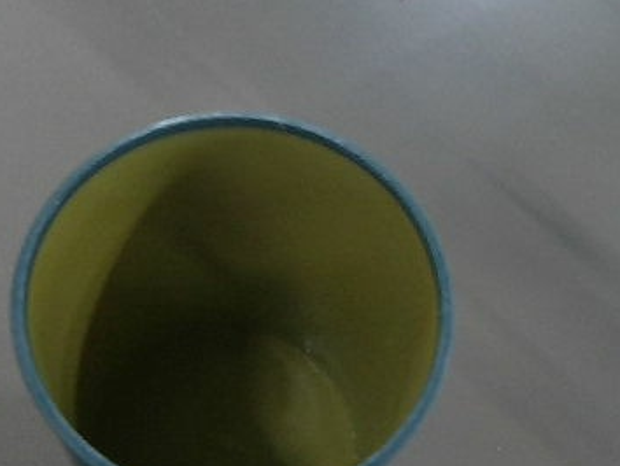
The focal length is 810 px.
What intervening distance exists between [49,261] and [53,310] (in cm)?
1.4

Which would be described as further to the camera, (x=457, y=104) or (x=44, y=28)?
(x=457, y=104)

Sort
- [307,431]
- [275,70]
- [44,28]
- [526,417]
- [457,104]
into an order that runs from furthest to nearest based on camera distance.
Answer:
[457,104]
[275,70]
[44,28]
[526,417]
[307,431]

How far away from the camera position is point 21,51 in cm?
36.6

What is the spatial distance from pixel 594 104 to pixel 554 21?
0.110m

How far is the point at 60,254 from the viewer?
159mm

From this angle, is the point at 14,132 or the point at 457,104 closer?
the point at 14,132

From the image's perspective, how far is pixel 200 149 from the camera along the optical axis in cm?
16.9

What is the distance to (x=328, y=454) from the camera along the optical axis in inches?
7.87

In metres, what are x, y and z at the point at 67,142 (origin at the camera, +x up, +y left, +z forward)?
(0.039, 0.104, 0.343)

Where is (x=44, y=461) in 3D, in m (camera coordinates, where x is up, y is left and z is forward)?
(-0.070, 0.082, 0.251)

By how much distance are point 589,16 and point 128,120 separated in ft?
1.661

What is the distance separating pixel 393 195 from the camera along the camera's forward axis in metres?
0.161

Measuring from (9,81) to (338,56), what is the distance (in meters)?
0.211

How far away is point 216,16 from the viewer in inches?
18.14

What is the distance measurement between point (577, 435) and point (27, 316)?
28.9 centimetres

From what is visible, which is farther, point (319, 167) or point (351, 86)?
point (351, 86)

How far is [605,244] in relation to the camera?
0.483 m

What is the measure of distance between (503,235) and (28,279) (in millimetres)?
338

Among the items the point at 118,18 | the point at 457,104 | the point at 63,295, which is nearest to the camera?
the point at 63,295

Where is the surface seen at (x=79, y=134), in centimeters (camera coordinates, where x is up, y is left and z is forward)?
(4.3, 10.1, 35.0)

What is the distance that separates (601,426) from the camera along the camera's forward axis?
14.89 inches

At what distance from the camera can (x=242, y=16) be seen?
47.3cm
